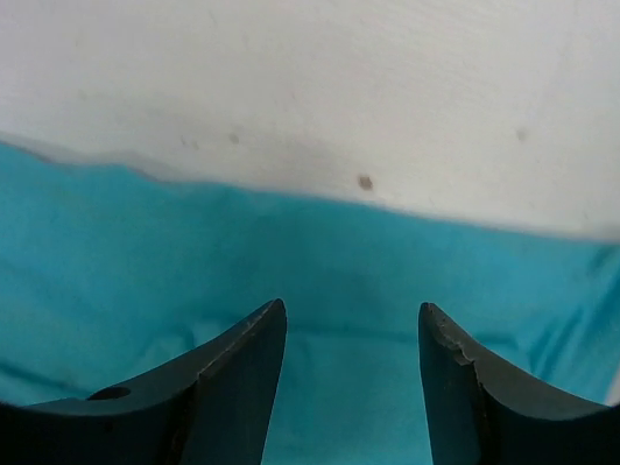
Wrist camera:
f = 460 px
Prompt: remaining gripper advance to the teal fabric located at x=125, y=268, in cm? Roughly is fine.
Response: 3 cm.

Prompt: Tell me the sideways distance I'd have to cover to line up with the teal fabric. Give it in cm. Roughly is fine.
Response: Left 9 cm.

